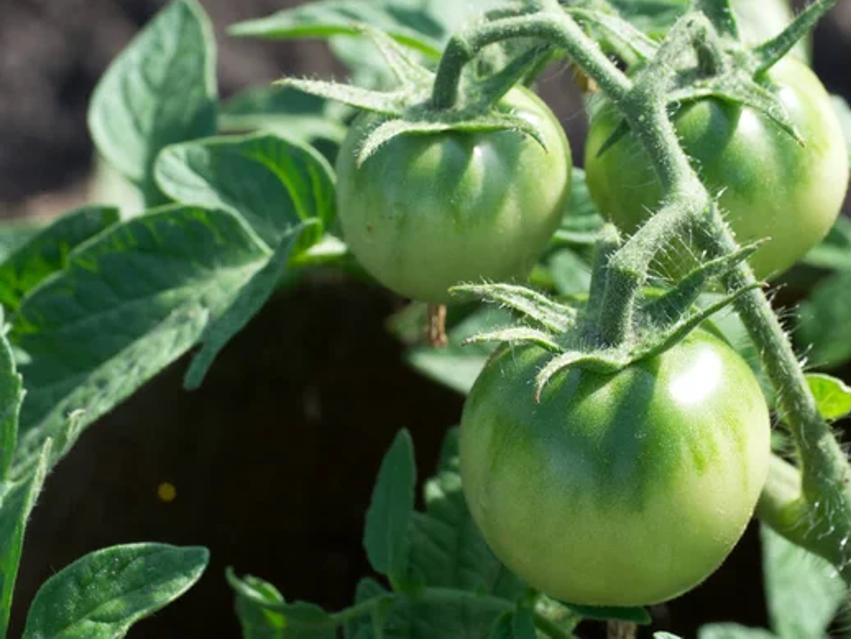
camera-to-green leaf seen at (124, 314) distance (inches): 16.6
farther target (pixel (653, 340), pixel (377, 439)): pixel (377, 439)
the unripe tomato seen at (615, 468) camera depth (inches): 13.1
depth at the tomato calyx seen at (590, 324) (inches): 13.5
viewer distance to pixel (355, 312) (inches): 20.5
